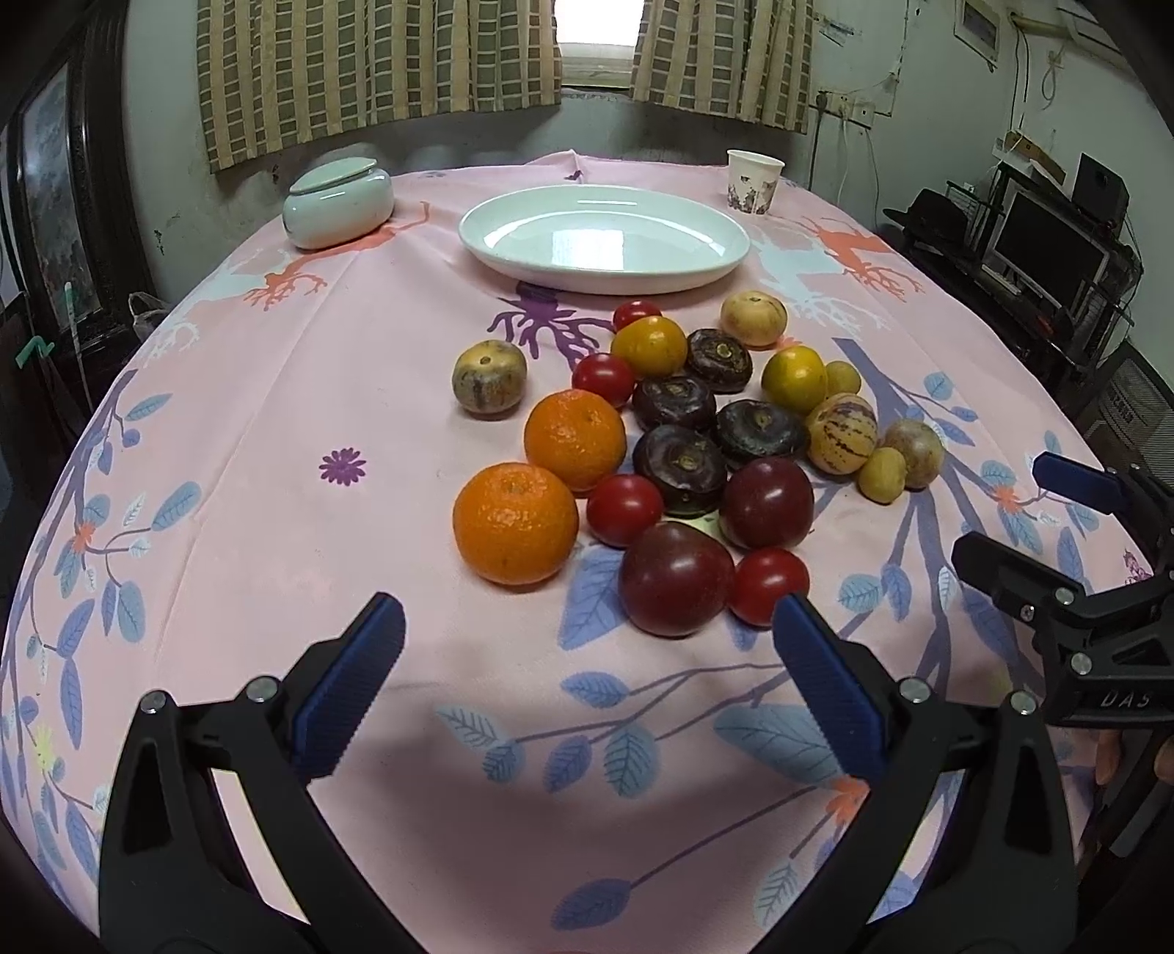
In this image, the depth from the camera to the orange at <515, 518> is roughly 5.9 in.
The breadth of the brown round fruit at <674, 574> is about 1.5 in.
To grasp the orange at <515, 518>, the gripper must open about 1.8 in.
